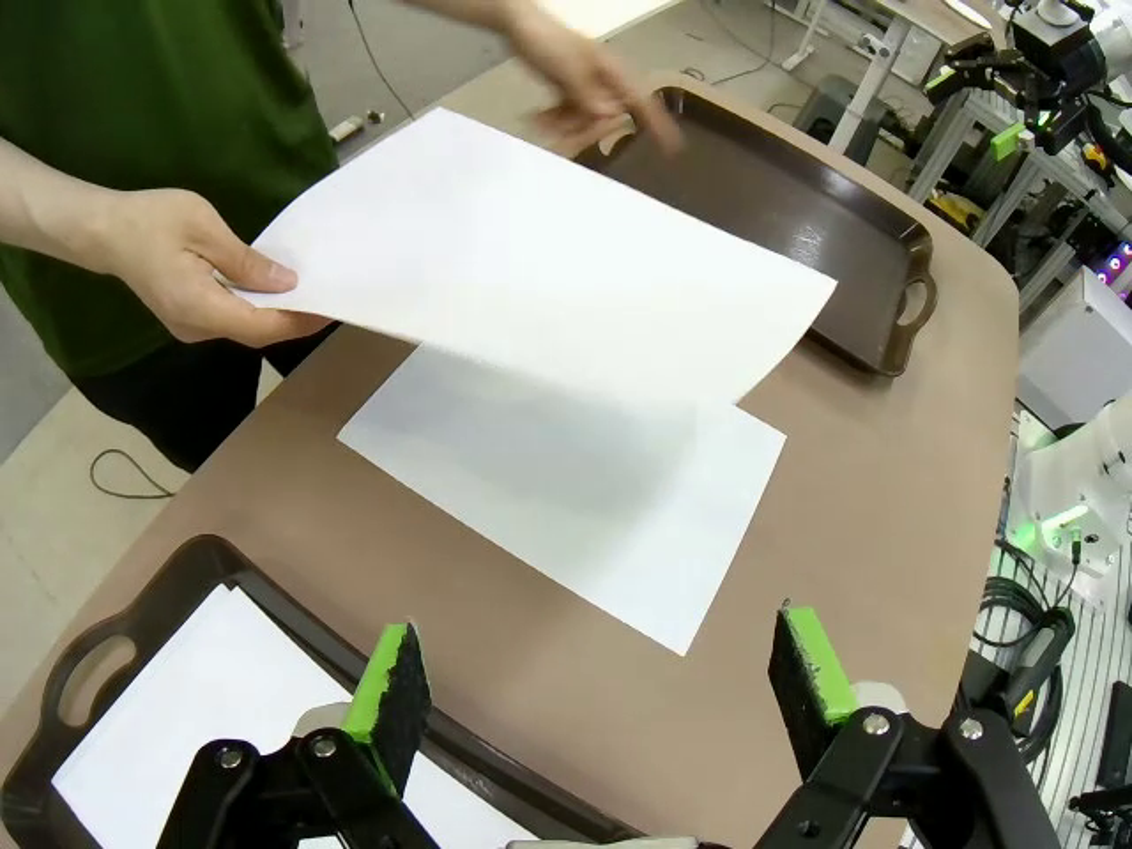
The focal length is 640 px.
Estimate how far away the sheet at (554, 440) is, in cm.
49.9
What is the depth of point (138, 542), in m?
0.39
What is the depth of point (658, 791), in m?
0.37
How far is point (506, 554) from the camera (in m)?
0.43
